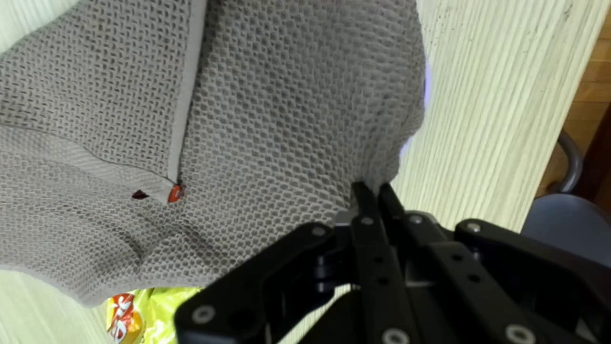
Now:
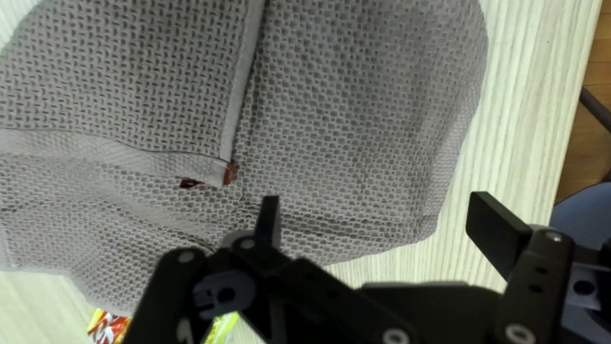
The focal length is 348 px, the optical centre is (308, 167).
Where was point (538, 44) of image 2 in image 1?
[533, 92]
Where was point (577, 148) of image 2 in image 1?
hidden
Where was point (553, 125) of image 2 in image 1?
[534, 158]
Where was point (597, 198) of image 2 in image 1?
[546, 207]
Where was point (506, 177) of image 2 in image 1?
[491, 197]
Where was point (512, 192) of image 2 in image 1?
[494, 209]
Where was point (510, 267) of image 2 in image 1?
on the gripper
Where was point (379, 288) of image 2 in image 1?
on the gripper
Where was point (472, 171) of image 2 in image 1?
[465, 190]
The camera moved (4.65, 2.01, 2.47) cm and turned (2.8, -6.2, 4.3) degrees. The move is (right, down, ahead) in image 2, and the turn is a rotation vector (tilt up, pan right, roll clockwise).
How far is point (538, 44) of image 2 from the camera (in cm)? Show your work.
Same point in image 1: (533, 92)
Lens distortion: small
Without the rotation = (533, 92) rotated by (-2.8, 6.2, -4.3) degrees = (581, 85)
Parallax in x = 581 − 538 = 43 px
Pixels from centre = 581 − 308 = 273 px
Depth = (focal length × move right − pixels from centre × move ahead) / parallax = (348 × 4.65 − 273 × 2.47) / 43 = (1618.2 − 674.31) / 43 = 943.89 / 43 = 22.0 cm
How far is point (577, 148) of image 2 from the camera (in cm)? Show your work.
Same point in image 1: hidden, so can't triangulate
Estimated depth ≈ 103.3 cm
